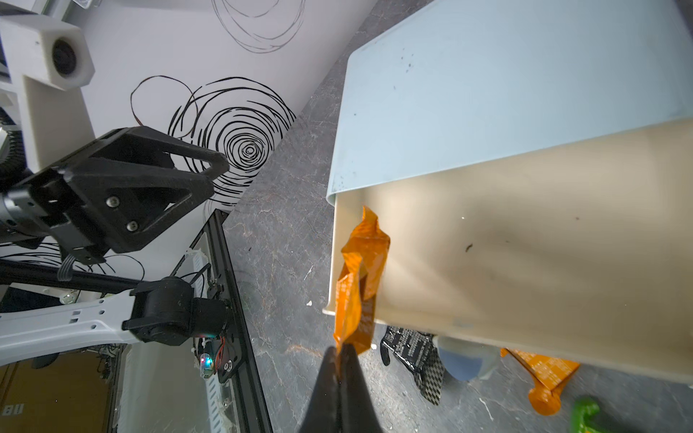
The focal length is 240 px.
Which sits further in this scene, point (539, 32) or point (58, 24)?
point (58, 24)

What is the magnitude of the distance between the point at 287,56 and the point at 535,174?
0.587m

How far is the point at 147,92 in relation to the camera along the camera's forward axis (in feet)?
1.599

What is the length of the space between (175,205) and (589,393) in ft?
1.097

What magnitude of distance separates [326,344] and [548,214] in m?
0.281

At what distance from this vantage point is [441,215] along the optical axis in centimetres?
16.9

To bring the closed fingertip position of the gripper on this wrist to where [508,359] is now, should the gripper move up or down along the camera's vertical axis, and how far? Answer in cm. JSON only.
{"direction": "down", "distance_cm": 6.5}

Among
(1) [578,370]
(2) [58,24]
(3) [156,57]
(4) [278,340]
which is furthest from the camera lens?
(3) [156,57]

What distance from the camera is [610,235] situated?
0.392ft

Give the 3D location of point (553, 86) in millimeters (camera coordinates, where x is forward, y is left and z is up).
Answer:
(103, -92, 51)

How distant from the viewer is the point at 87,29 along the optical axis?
1.345ft

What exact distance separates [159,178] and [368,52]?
0.596 ft

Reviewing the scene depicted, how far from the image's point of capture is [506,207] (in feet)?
0.485

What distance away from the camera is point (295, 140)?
0.553 m

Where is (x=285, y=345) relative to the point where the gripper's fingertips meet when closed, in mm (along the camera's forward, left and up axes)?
(271, 81, -132)

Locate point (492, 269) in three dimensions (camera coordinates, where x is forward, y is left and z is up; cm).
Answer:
(14.6, -9.3, -3.0)

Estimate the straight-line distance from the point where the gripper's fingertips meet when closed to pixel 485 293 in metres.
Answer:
0.101

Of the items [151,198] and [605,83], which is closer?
[605,83]

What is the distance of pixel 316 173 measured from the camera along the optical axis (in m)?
0.462

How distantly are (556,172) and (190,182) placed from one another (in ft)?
0.773

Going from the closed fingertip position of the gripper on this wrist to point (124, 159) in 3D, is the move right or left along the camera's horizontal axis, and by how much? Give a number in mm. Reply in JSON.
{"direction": "left", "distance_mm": 177}

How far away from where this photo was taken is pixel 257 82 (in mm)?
570

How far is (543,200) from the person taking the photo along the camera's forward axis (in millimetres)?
138

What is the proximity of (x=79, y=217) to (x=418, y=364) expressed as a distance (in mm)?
296

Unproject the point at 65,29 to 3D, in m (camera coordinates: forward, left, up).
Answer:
(0.148, 0.167, 0.106)

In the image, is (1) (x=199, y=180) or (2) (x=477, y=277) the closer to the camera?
(2) (x=477, y=277)

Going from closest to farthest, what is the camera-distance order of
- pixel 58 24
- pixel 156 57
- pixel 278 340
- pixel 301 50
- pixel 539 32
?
pixel 539 32
pixel 58 24
pixel 278 340
pixel 156 57
pixel 301 50
